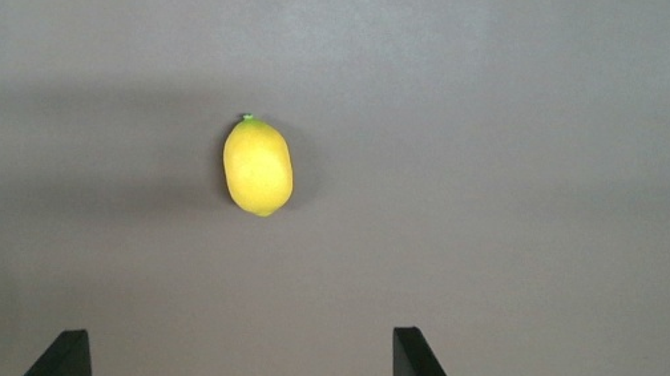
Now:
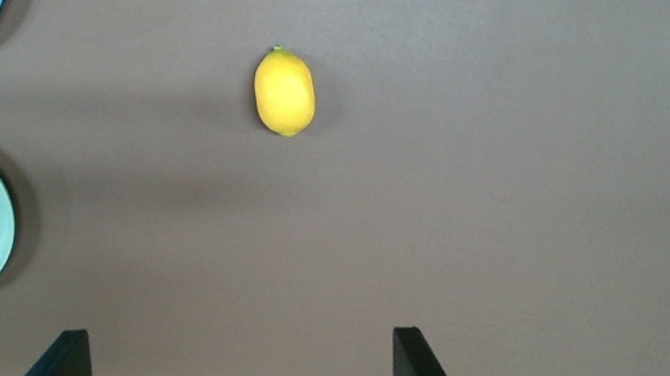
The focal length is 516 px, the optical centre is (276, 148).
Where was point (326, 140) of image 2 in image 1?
[306, 213]
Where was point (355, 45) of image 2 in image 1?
[335, 108]
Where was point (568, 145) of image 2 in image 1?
[570, 207]
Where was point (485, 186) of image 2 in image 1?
[483, 256]
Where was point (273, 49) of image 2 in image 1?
[243, 118]
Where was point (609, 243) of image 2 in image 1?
[618, 310]
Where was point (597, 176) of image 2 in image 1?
[602, 238]
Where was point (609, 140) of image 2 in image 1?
[613, 199]
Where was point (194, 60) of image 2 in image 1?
[154, 130]
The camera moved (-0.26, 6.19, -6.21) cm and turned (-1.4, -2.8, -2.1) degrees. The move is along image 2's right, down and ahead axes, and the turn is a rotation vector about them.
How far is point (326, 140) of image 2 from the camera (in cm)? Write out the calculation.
Same point in image 1: (306, 213)
Lens distortion: small
Corrected for the turn = (306, 213) rotated by (1.4, 2.8, 2.1) degrees = (329, 202)
Parallax in y = 202 - 140 = 62 px
Pixels from centre = 202 - 148 = 54 px
Depth = (focal length * move down - pixels from centre * move ahead) / parallax = (516 * 6.19 - 54 * (-6.21)) / 62 = (3194.04 - (-335.34)) / 62 = 3529.38 / 62 = 56.9 cm
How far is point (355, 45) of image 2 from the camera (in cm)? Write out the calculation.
Same point in image 1: (335, 108)
Lens distortion: small
Corrected for the turn = (335, 108) rotated by (1.4, 2.8, 2.1) degrees = (363, 98)
Parallax in y = 98 - 45 = 53 px
Pixels from centre = 98 - 148 = -50 px
Depth = (focal length * move down - pixels from centre * move ahead) / parallax = (516 * 6.19 - (-50) * (-6.21)) / 53 = (3194.04 - 310.5) / 53 = 2883.54 / 53 = 54.4 cm
